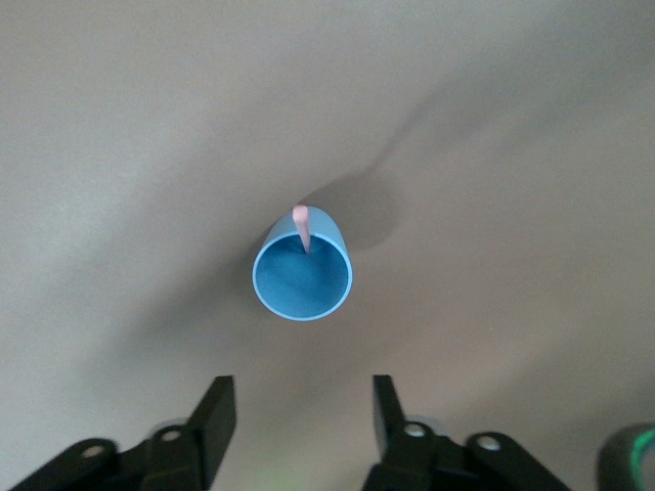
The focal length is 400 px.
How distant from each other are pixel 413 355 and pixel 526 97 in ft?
0.974

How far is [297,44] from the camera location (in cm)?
33.4

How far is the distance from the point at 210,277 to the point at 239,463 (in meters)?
0.286

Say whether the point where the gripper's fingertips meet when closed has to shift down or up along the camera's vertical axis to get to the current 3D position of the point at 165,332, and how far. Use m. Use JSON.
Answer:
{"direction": "down", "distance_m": 0.037}

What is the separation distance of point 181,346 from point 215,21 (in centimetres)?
33.3

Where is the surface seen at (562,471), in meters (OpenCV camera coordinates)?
(0.329, 0.317, 0.555)

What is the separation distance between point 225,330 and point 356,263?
0.166m

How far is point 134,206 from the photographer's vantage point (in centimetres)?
38.4

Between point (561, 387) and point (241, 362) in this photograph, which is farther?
point (561, 387)

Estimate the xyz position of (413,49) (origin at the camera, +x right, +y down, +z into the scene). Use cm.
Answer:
(7.2, -16.9, 33.7)

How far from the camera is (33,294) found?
420mm

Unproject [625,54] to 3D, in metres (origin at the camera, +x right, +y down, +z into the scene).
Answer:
(0.257, -0.167, 0.341)

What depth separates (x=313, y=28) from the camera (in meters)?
0.330

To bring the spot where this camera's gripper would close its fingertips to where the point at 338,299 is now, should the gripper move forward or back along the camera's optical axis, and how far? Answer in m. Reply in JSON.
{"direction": "forward", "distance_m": 0.162}

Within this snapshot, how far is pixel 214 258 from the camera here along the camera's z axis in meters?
0.408

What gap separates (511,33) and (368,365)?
0.367 meters

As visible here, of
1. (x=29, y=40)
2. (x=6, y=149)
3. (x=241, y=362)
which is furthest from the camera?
(x=241, y=362)

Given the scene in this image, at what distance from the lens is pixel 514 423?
1.695 feet

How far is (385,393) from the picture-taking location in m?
0.138

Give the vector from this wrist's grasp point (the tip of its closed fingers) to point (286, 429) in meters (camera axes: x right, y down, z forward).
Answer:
(-0.046, 0.175, 0.345)

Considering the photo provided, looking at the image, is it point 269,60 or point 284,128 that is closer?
point 269,60

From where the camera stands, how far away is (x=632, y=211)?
40.0cm

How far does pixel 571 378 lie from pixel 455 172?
12.45 inches

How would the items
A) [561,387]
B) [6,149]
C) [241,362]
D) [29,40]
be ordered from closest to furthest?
[29,40] < [6,149] < [241,362] < [561,387]

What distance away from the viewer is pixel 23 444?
50.8 cm

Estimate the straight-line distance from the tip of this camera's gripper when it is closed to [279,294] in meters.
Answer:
0.184
